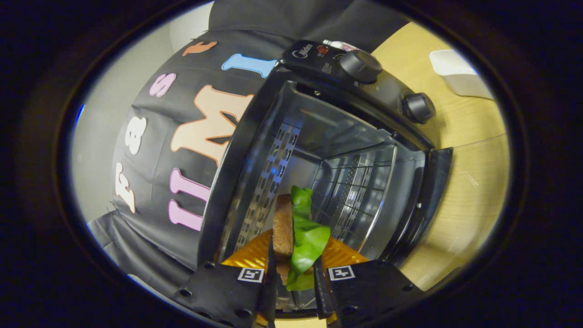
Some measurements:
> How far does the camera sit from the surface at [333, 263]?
7.3 centimeters
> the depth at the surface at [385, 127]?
11.4 centimeters
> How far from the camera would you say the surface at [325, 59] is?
8.9 centimeters
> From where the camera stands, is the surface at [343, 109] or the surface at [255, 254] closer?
The surface at [255, 254]
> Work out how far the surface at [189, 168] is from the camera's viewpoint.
41.4 centimeters
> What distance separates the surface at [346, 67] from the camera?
8.8 centimeters
